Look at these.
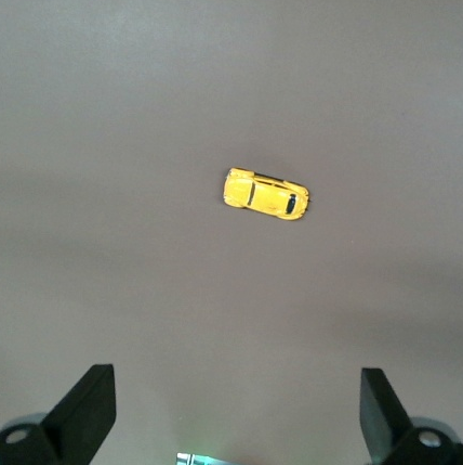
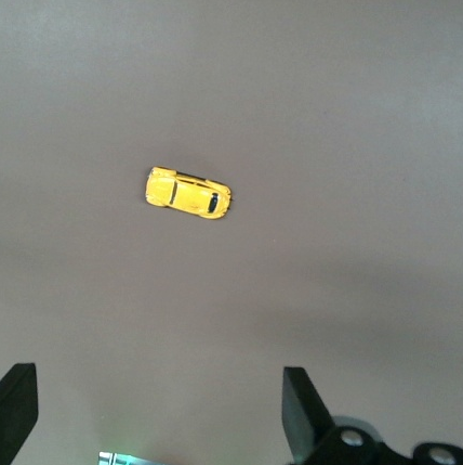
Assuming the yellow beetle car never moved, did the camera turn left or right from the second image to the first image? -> left
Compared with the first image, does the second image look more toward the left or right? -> right
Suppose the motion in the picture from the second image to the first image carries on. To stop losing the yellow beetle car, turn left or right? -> right
